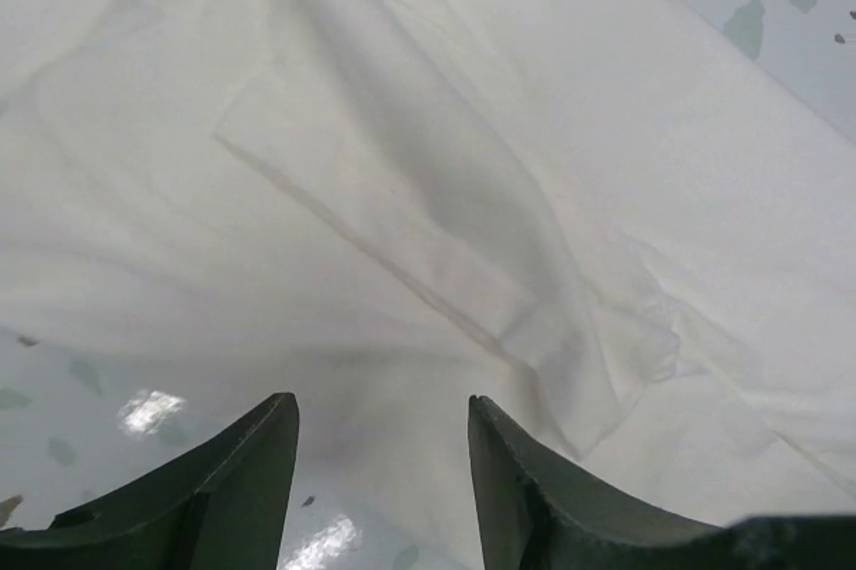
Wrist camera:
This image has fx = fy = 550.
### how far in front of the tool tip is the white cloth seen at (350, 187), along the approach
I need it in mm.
88 millimetres

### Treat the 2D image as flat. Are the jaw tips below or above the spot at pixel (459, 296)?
below

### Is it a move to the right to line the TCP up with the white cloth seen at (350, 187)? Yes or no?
no

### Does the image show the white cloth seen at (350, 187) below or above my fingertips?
above

